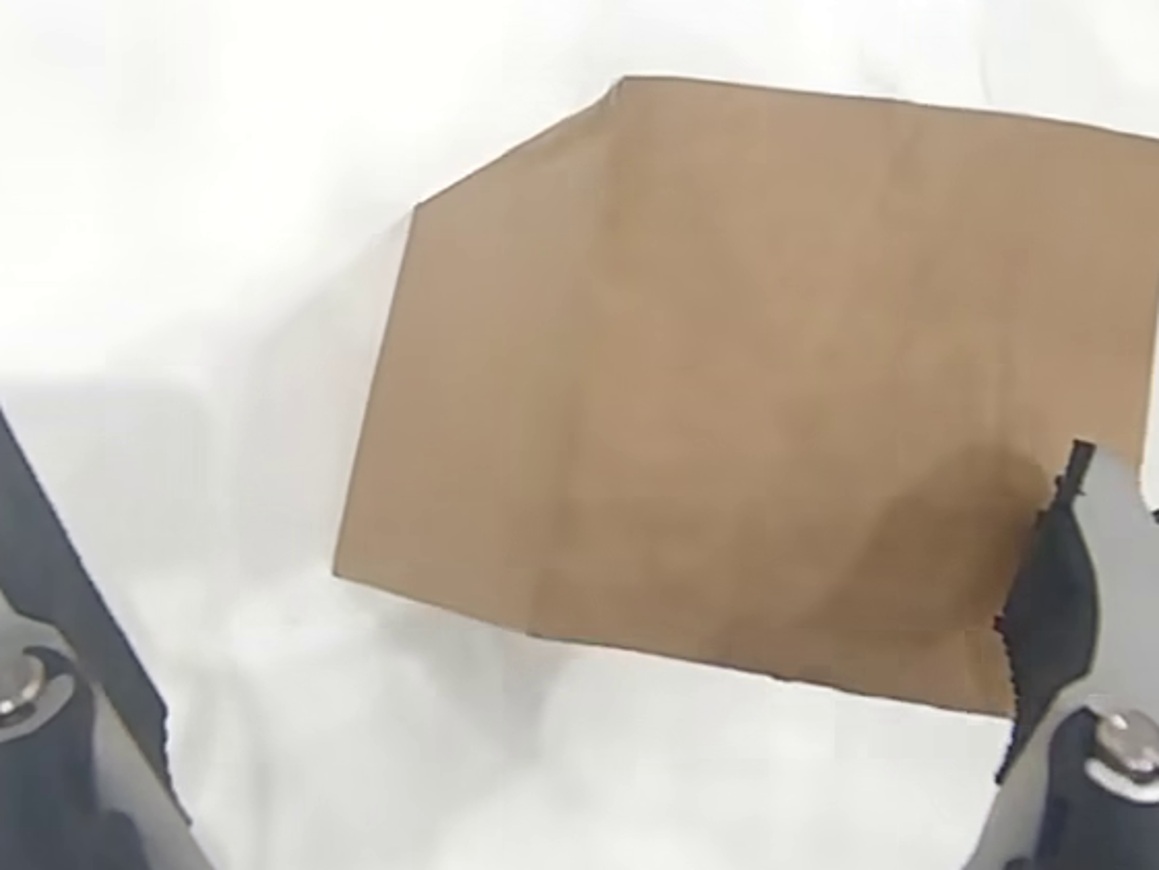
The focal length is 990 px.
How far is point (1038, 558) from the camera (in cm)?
10.7
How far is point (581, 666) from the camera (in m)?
0.222
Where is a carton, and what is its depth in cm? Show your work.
Pixel: (759, 385)
Edge pixels: (710, 661), (812, 94)
Apparent size = √((812 − 710)² + (661 − 94)²) = 576 px
Actual size ≈ 7.3 cm
Distance from the camera = focal length × actual size ÷ apparent size = 990 × 7.3 ÷ 576 = 12.5 cm
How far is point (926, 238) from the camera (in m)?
0.124
